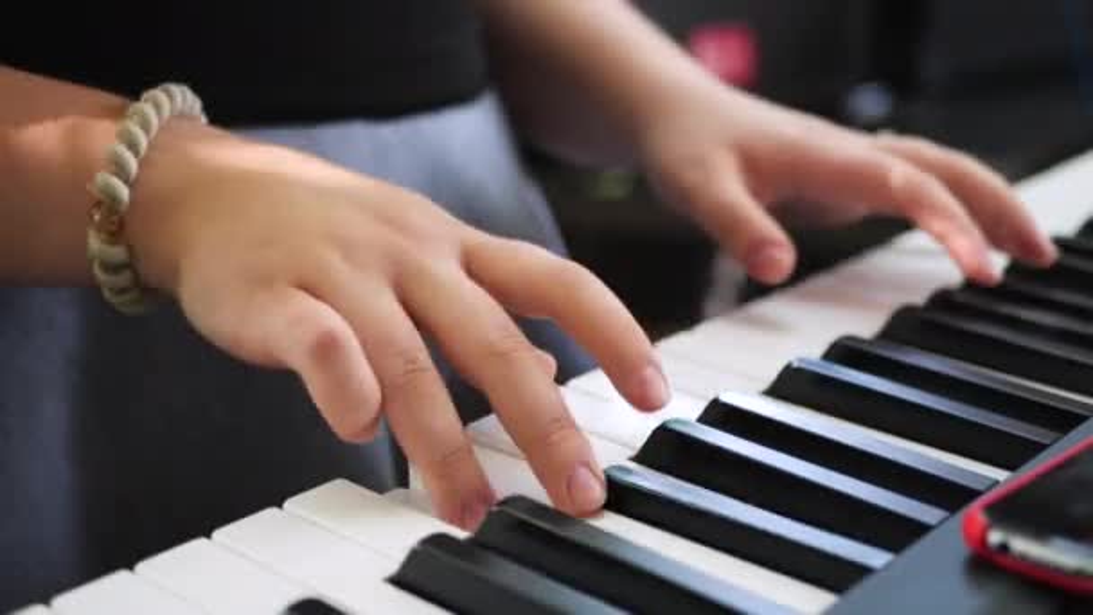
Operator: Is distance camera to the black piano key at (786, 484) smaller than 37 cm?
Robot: no
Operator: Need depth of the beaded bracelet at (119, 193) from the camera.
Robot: 57 cm
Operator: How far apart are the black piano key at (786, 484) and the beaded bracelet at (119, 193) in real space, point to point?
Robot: 20 cm
